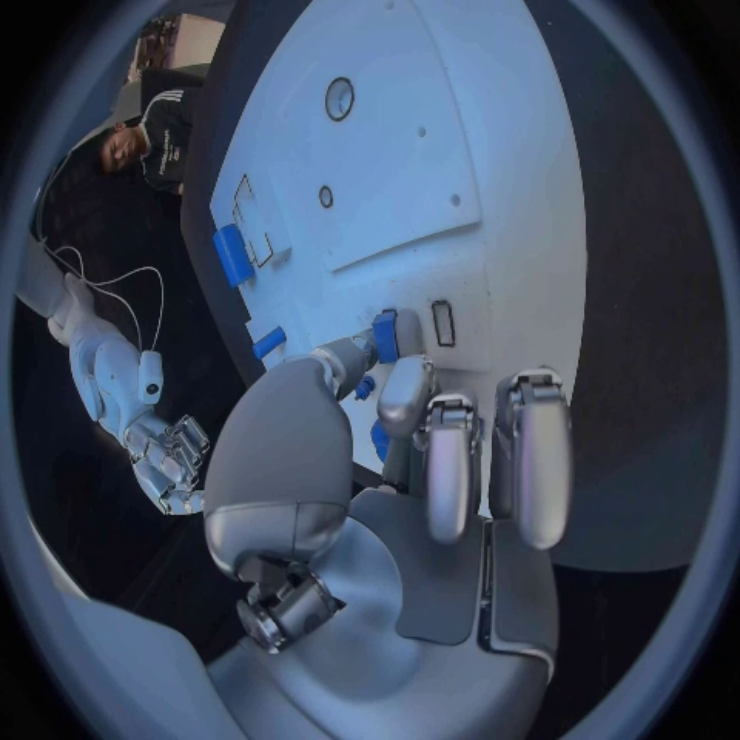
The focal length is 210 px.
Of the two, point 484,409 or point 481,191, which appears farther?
point 484,409

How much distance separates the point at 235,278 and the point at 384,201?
0.204 meters

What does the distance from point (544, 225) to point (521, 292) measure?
0.030m

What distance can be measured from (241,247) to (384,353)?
21.2 cm

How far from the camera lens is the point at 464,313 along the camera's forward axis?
10.9cm

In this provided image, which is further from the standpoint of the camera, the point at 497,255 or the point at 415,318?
the point at 415,318

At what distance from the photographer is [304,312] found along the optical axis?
0.209 metres

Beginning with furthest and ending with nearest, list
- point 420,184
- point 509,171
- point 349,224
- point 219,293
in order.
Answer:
1. point 219,293
2. point 349,224
3. point 420,184
4. point 509,171

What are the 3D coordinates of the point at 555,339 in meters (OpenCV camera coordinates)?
(0.099, -0.013, 0.088)

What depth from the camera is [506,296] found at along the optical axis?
0.096m

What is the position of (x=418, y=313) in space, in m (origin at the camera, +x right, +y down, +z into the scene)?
(0.027, -0.028, 0.125)

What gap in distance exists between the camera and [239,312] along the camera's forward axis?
35.3 cm

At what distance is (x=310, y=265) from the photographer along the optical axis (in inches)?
6.73

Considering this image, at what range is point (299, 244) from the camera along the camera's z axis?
0.543ft

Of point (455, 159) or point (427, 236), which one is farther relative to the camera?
point (427, 236)

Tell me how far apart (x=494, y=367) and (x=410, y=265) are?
0.073 meters

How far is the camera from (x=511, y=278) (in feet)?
0.296

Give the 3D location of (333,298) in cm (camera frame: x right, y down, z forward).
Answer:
(-3.5, -4.9, 17.4)

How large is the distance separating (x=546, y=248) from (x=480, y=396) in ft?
0.286

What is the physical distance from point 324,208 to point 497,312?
0.122 metres

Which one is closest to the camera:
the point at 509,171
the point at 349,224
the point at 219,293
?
the point at 509,171

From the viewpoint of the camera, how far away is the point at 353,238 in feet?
0.411

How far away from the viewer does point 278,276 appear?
0.207 metres
